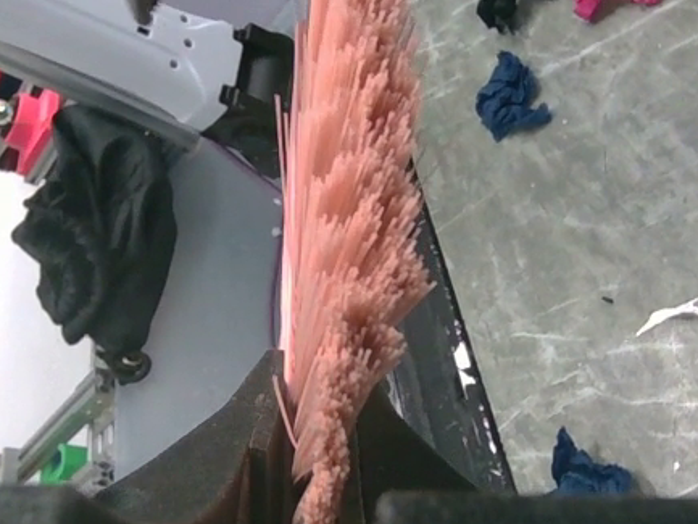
<question>What depth would a depth sensor at the camera report for the spot at (229,276)?
A) 0.421 m
B) 0.715 m
C) 1.215 m
D) 0.248 m</question>
<answer>B</answer>
<question>Next: the spot at (532,400) or the spot at (126,266), which is closer to the camera?
A) the spot at (532,400)
B) the spot at (126,266)</question>
<answer>A</answer>
<question>How far away from the viewer does the spot at (160,26) sit?
A) 0.263 m
B) 0.458 m
C) 1.392 m
D) 0.799 m</question>
<answer>B</answer>
<question>Between the spot at (160,26) and the spot at (126,266), how far is it?
A) 0.387 m
B) 0.698 m
C) 1.257 m</question>
<answer>A</answer>
